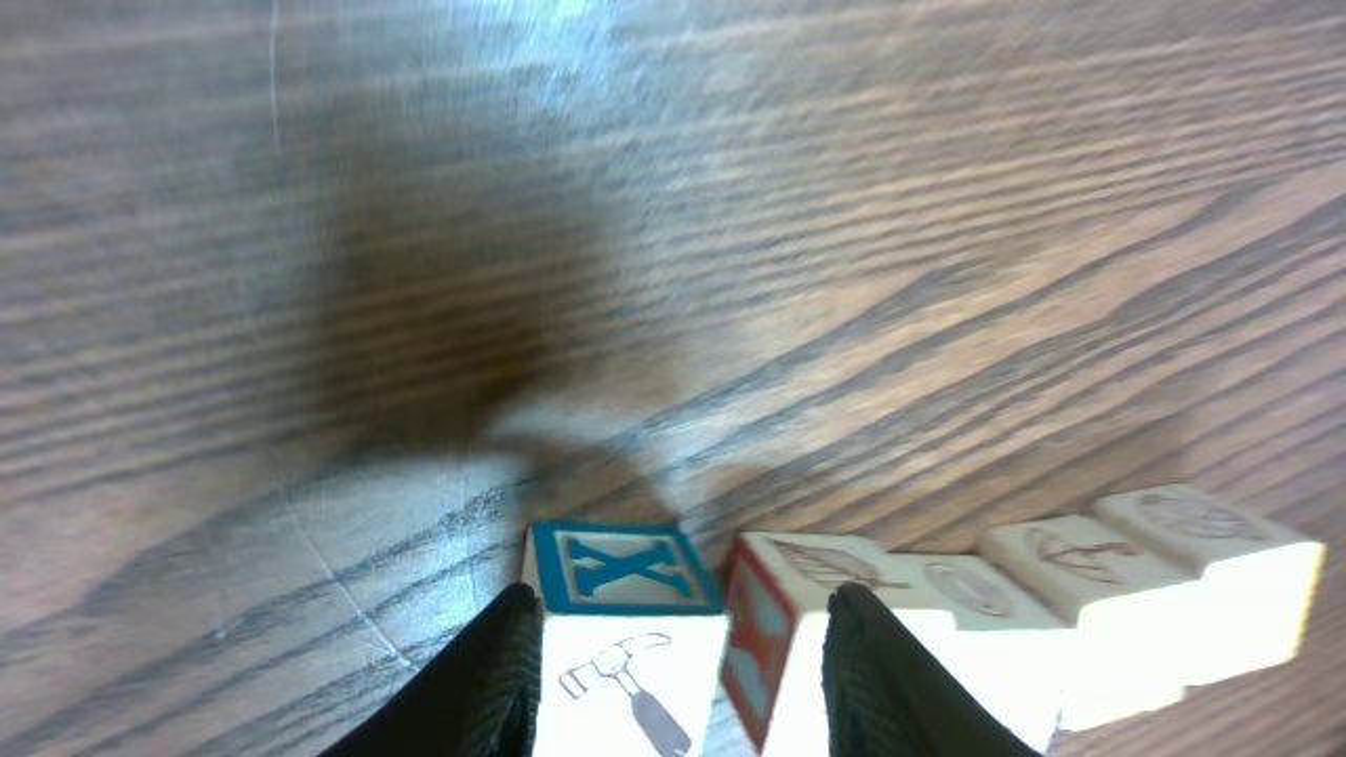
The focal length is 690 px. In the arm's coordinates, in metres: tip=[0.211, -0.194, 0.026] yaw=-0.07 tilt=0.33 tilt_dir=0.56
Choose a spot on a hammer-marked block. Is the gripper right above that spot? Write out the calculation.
Hammer-marked block: pixel (1115, 589)
Where the gripper would land: (646, 573)
Gap right in the image: about 0.092 m
Gap up in the image: about -0.016 m
Image right, in the arm's axes = (cos(yaw), sin(yaw)) = (cos(-0.07), sin(-0.07)) = (0.998, -0.070)
Image up, in the arm's axes = (-sin(yaw), cos(yaw)) = (0.070, 0.998)
Move = gap right * image right + gap up * image up = 0.092 * (0.998, -0.070) + (-0.016) * (0.070, 0.998) = (0.091, -0.022) m
Goal = tip + move = (0.211, -0.194) + (0.091, -0.022) = (0.302, -0.216) m
Distance to move = sqrt(0.091^2 + (-0.022)^2) = 0.094 m
Lined up (within 0.02 m)? 0.094 >= 0.02, so no
